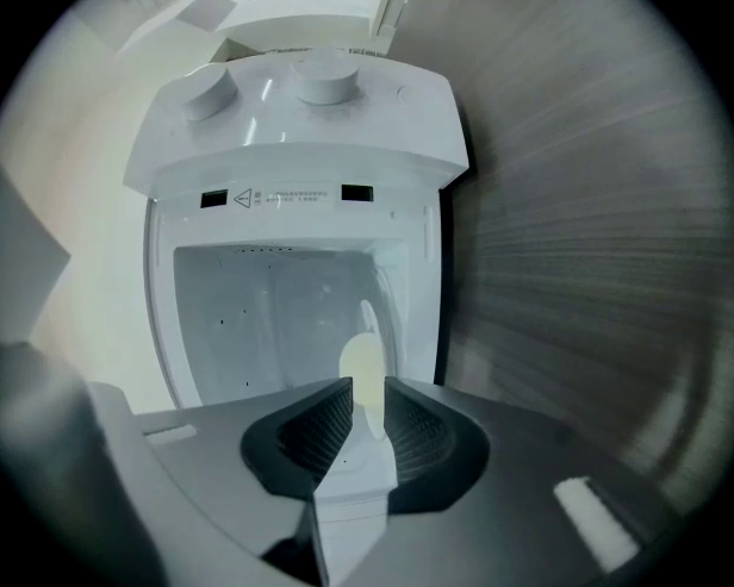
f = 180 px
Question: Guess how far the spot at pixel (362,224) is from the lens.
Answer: Roughly 4.9 in from the viewpoint.

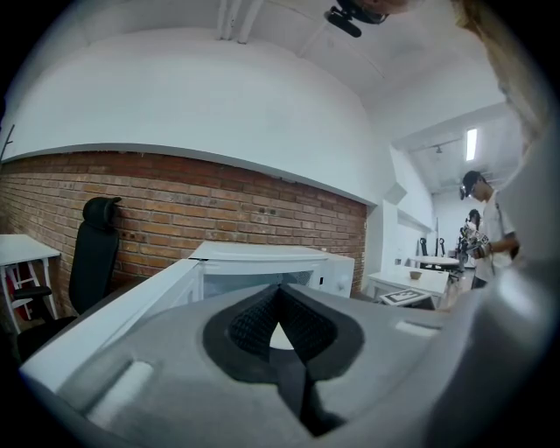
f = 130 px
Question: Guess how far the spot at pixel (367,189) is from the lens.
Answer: Roughly 44.1 in from the viewpoint.

